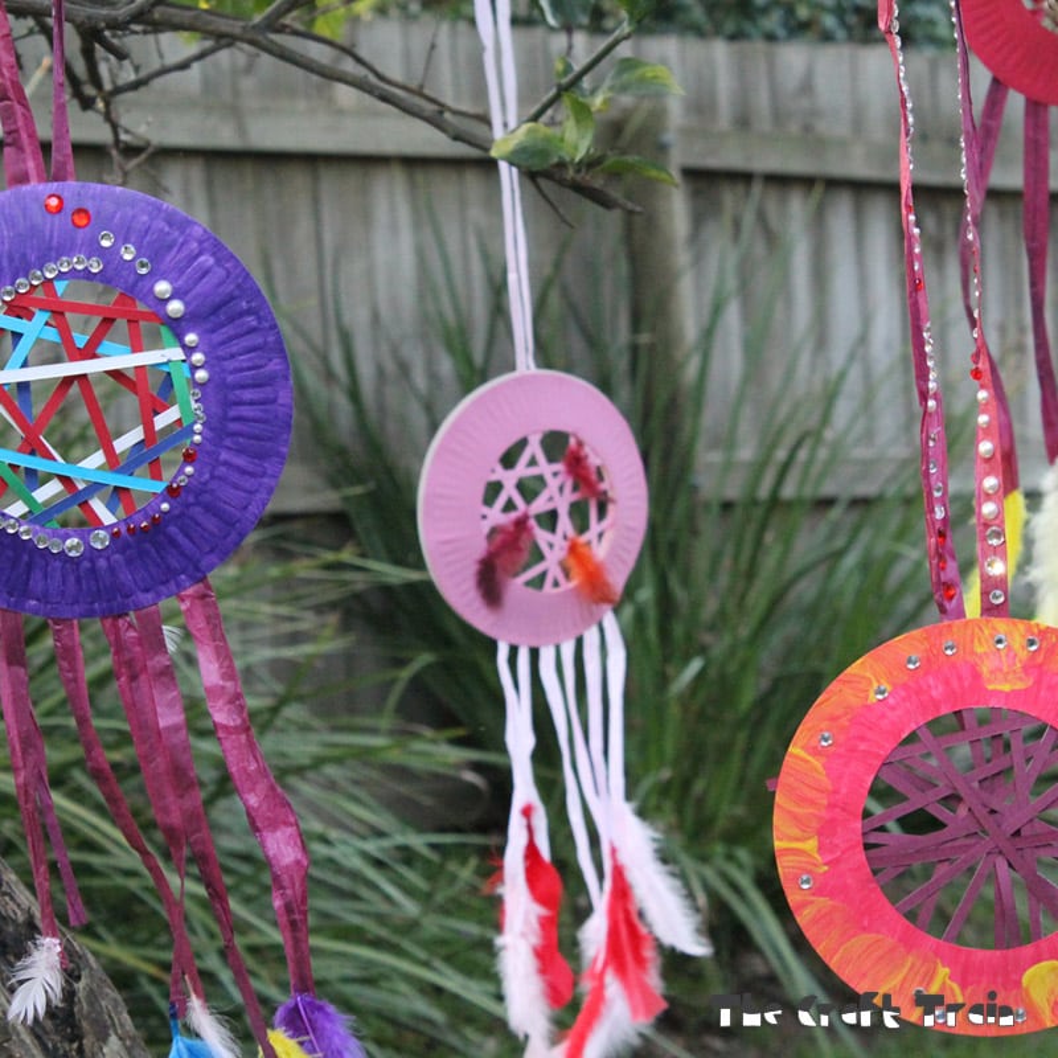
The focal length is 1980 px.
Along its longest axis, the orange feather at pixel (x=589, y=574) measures 5 cm.
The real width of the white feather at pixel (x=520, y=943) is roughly 3 cm.
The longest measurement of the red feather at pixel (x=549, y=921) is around 13 cm.
